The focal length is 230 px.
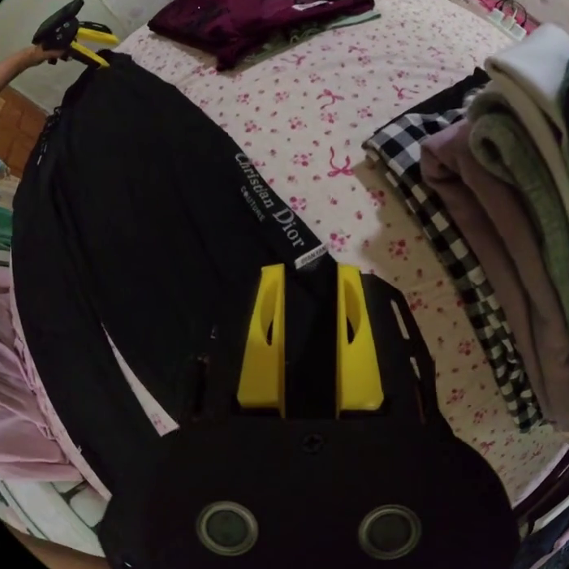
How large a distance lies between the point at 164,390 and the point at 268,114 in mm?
327

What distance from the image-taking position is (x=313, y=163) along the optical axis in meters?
0.209

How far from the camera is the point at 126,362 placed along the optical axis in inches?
9.10

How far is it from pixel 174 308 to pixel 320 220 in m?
0.166

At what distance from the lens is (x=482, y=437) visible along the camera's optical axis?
167mm

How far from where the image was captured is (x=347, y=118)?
0.205 meters

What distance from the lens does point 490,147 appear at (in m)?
0.075

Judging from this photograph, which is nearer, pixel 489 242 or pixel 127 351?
pixel 489 242

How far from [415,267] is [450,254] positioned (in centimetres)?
3.5

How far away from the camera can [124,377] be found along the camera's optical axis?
0.234 metres

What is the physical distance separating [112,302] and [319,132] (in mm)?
302

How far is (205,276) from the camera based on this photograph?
21.0cm

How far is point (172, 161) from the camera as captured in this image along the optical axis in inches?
8.70

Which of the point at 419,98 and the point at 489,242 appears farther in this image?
the point at 419,98

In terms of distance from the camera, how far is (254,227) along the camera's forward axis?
201 millimetres

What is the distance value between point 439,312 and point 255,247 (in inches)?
7.23

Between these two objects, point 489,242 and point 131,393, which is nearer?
point 489,242

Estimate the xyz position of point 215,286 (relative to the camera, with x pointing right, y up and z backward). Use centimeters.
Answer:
(-6.4, -0.2, -20.7)

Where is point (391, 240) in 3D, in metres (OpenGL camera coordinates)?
(0.099, 0.040, -0.195)

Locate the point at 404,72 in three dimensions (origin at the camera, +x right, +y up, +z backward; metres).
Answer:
(0.155, 0.284, -0.195)

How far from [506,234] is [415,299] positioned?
0.102 metres
